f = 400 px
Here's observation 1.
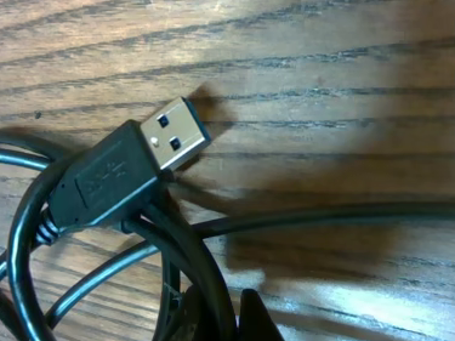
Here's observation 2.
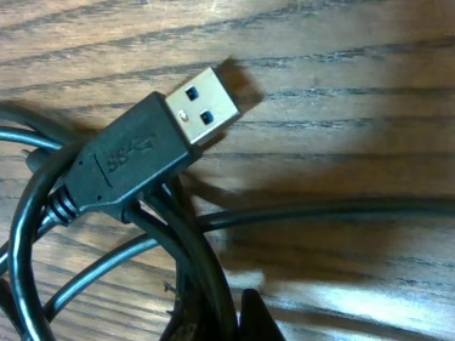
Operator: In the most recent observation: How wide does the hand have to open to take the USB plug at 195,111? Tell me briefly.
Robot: roughly 0.017 metres
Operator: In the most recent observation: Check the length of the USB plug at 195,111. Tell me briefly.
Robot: Somewhere around 0.049 metres.
